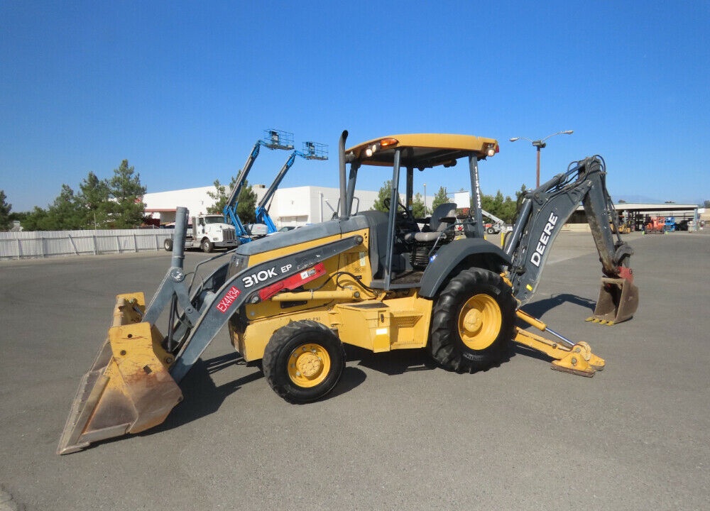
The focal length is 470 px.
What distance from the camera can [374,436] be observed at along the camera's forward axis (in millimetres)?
3836

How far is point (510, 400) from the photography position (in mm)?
4492

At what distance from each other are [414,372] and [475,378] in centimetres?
67

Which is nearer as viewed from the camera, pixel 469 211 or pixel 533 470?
pixel 533 470

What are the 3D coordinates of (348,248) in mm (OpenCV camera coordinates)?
(-72, -80, 5008)

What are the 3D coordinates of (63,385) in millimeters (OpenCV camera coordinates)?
(-3257, 1448, 5223)

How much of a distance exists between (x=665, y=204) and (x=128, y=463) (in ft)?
271

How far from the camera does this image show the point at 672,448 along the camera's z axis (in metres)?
3.51

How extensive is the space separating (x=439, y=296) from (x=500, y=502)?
2486mm

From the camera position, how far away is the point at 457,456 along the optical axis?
3473 mm

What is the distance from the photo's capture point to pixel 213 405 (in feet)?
14.9

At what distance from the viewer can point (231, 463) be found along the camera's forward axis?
3.45 metres

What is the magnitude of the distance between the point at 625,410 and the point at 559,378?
2.90ft

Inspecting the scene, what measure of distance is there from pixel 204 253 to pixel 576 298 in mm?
22310

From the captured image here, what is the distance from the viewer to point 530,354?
19.7 feet

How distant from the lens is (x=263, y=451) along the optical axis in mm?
3633

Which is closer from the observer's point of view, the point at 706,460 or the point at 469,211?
the point at 706,460

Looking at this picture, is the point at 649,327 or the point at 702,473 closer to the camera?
the point at 702,473

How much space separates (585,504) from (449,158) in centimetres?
419

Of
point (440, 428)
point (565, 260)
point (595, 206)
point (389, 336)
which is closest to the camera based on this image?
point (440, 428)

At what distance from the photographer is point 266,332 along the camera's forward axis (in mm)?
4684

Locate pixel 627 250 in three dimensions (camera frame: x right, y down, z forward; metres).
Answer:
(4.45, -0.09, 7.61)

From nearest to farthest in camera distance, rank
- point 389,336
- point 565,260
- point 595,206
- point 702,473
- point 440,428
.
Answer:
point 702,473
point 440,428
point 389,336
point 595,206
point 565,260
